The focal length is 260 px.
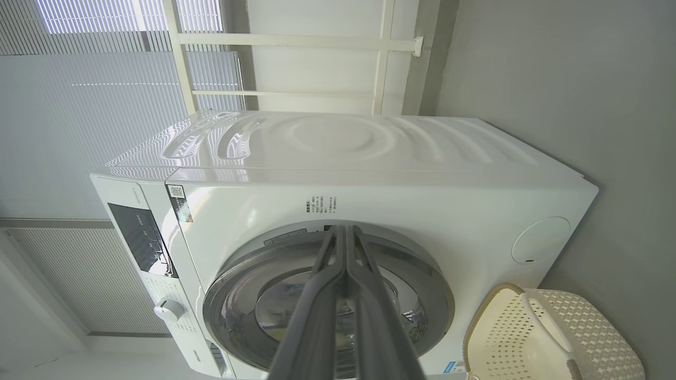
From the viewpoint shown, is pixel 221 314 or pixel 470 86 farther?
pixel 470 86

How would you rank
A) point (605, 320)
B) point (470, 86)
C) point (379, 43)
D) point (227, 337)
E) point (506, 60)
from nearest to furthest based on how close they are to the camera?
point (605, 320)
point (227, 337)
point (506, 60)
point (470, 86)
point (379, 43)

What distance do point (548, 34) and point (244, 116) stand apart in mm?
668

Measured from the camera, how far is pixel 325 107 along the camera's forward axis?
1092mm

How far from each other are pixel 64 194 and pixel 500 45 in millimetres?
1998

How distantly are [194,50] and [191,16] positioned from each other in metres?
0.115

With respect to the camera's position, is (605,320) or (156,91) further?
(156,91)

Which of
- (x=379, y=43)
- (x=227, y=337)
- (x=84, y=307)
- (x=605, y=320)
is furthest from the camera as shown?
(x=84, y=307)

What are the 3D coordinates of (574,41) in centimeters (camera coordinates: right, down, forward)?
(42.6, -26.4, 43.8)

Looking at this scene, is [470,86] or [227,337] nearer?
[227,337]

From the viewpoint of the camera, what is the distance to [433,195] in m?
0.372

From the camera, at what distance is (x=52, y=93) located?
3.392ft

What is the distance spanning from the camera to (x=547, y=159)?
455 millimetres

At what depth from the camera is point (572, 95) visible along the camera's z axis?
451 mm

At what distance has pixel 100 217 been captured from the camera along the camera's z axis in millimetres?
1352

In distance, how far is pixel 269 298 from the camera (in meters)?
0.463

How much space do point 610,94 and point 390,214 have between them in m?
0.394

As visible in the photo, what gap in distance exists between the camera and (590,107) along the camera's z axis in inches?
16.36

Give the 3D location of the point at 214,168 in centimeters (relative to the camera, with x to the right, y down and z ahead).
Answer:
(-18.8, -3.1, 39.2)

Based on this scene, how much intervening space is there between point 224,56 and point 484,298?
1.140 m

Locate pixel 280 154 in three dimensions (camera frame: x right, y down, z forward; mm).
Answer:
(-98, -58, 440)

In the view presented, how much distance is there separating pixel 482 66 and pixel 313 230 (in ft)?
2.311

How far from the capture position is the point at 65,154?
46.17 inches
